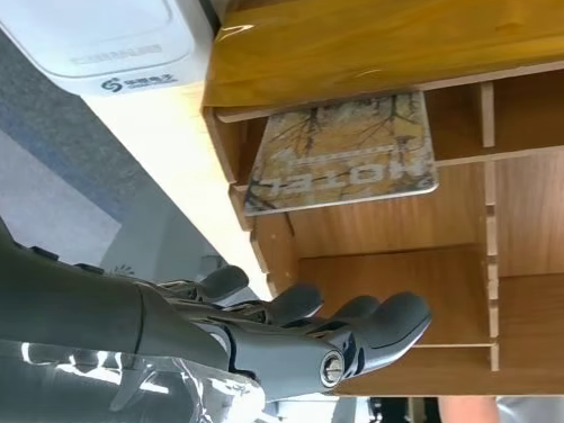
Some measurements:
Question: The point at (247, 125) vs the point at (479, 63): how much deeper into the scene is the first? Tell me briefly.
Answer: Around 2.0 in deeper.

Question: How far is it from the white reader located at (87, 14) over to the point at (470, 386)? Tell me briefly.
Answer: Straight line: 9.5 in.

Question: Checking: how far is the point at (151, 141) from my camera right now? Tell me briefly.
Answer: Its depth is about 11.9 in.

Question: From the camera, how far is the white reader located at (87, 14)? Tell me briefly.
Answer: Maybe 7.4 in.

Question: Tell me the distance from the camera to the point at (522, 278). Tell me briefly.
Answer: Roughly 10.2 in.

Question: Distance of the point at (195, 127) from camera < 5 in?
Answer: Nope

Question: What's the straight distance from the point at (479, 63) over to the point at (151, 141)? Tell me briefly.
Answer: The distance is about 8.3 in.

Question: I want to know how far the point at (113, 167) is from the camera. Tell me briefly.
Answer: Close to 66.6 in.

